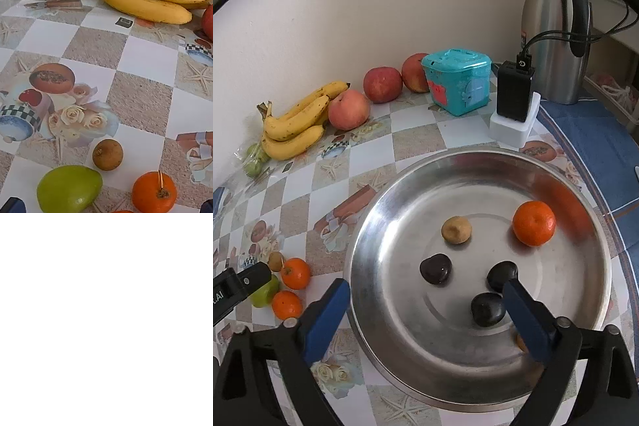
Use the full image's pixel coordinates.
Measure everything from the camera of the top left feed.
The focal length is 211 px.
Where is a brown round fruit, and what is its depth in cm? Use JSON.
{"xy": [107, 154], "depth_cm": 16.9}
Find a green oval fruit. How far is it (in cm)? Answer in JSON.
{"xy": [69, 190], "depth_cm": 14.6}
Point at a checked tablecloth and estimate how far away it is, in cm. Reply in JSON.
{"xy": [142, 98], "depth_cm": 21.6}
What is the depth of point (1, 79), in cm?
21.4
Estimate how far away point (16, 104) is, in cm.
20.4
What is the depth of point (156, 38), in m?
0.251
